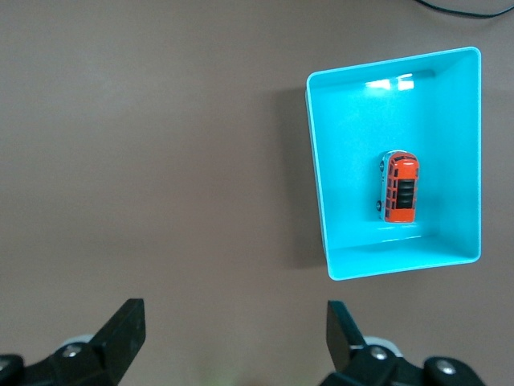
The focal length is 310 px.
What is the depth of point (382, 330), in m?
0.63
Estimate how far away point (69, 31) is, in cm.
52.1
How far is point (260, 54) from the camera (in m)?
0.52
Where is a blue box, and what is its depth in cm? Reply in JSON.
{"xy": [414, 104], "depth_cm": 53.5}
